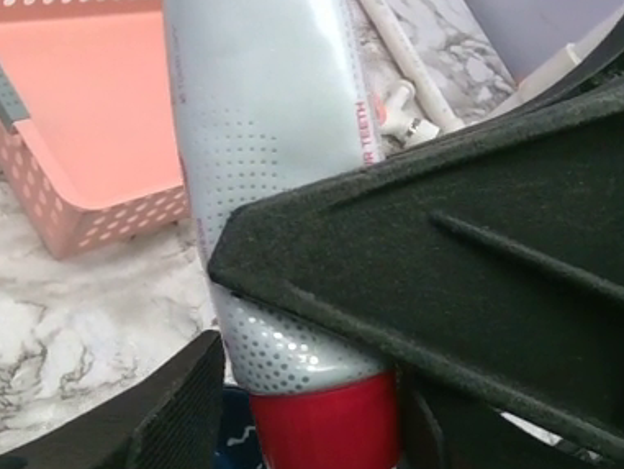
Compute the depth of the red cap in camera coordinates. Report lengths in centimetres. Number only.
10.7
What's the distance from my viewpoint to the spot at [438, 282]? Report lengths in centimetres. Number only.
10.3
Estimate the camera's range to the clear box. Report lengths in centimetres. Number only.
clear box not visible
